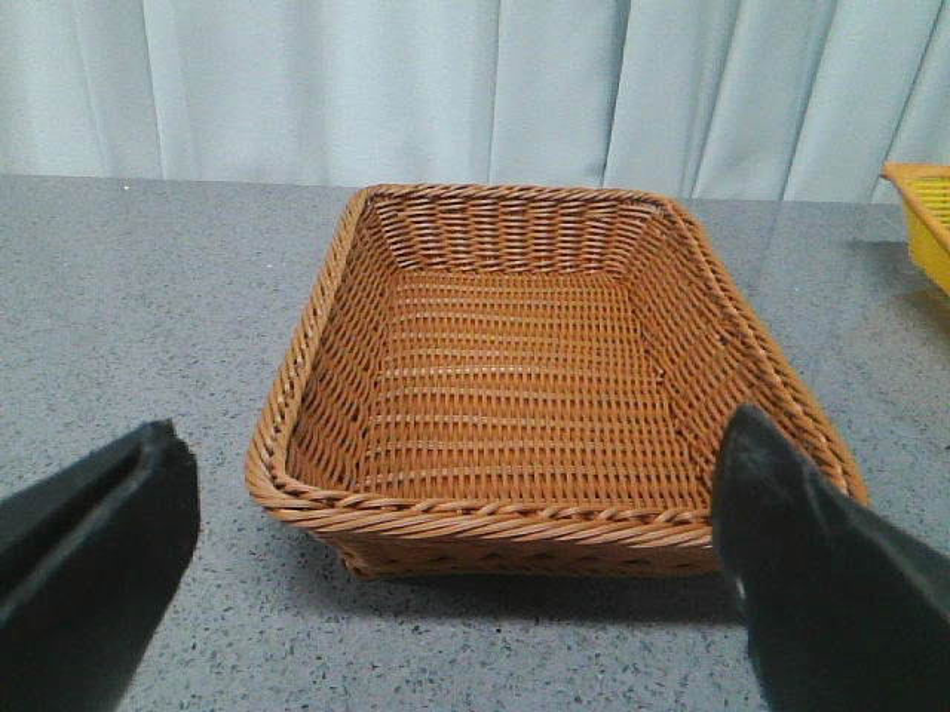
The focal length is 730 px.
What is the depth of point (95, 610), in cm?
7.7
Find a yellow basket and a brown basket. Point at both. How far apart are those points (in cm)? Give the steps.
Yellow basket: at (922, 184), depth ≈ 58.3 cm
Brown basket: at (520, 367), depth ≈ 44.1 cm
Gap across the image ≈ 35.5 cm
Depth gap = 58.3 − 44.1 = 14.2 cm
Total distance = √(gap across the image² + depth gap²) = √(35.5² + 14.2²) = 38.2 cm
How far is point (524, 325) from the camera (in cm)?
48.3
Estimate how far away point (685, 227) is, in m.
0.491
